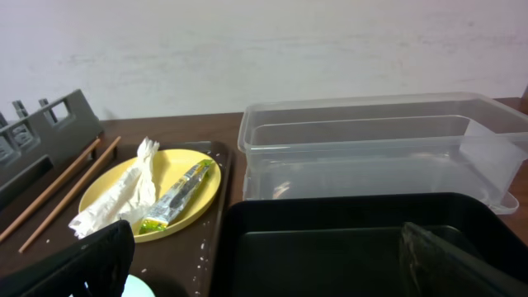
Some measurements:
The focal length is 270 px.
The black tray near (305,247) vs. the yellow plate near (175,161) — which is nearer the gripper? Tell me briefly.
The black tray.

Q: lateral offset of the thin wooden chopstick near (97,164) from the end effector's fingertips. (in m) Tell me briefly.
From here, 0.269 m left.

Would the thin wooden chopstick near (97,164) remain out ahead of the end effector after it moves 0.2 m forward? (Y/N)
Y

